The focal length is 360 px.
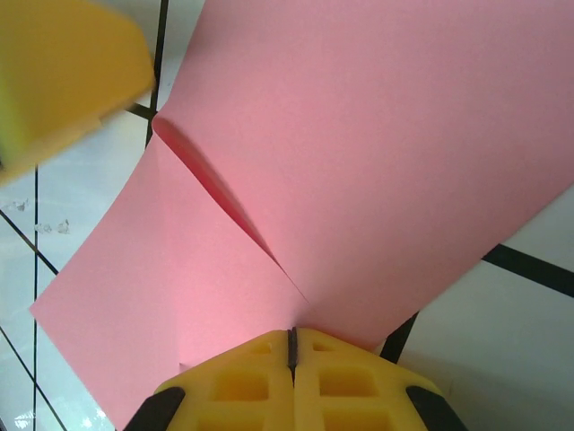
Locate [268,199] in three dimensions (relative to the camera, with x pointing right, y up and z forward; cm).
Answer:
(-0.5, 0.5, 9.5)

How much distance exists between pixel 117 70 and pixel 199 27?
3.3cm

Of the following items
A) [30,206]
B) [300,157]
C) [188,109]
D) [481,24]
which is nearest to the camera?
[481,24]

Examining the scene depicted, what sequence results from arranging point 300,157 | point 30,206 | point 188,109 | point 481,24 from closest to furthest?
point 481,24, point 300,157, point 188,109, point 30,206

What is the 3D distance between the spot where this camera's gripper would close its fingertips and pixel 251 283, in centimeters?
2.2

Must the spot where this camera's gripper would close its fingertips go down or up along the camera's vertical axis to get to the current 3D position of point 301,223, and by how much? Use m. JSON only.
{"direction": "up", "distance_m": 0.033}

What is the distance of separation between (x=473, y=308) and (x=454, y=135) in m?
0.033

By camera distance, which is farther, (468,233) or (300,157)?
(300,157)

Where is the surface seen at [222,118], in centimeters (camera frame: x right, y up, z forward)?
(-1.8, 2.9, 10.1)

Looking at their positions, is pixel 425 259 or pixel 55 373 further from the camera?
pixel 55 373

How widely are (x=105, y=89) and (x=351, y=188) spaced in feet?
0.192

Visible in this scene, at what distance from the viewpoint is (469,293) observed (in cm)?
6.8

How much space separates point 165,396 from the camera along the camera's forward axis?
6.2 cm

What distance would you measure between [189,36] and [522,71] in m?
0.088

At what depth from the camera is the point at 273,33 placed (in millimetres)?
87

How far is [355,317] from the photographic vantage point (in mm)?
83

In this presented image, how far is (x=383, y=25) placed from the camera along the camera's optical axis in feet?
0.232

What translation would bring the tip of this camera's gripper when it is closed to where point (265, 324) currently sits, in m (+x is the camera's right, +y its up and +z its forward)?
(-0.008, 0.004, 0.008)

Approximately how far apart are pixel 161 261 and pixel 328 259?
69mm

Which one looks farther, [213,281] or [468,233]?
[213,281]

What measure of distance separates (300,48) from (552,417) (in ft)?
0.293

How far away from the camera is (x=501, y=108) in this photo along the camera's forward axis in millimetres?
61

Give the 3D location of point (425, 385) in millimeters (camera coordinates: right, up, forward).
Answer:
(25, -30, 64)

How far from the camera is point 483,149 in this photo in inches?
2.49

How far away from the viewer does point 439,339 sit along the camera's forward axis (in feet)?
0.237

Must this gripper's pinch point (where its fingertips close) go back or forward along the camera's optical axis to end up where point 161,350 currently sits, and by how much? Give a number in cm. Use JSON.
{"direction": "forward", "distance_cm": 4.2}

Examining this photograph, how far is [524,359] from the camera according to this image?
0.209ft
